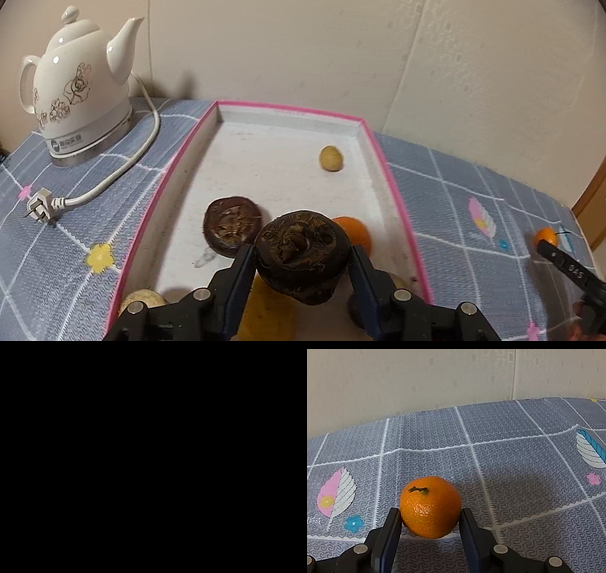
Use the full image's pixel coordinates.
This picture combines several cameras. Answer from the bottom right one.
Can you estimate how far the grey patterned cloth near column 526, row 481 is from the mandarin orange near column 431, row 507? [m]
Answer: 0.110 metres or so.
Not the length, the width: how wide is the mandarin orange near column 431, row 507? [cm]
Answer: Around 3.7 centimetres, I'd say.
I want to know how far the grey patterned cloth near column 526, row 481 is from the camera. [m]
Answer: 0.164 metres, roughly.
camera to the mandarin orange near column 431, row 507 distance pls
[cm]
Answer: Depth: 10.4 centimetres.
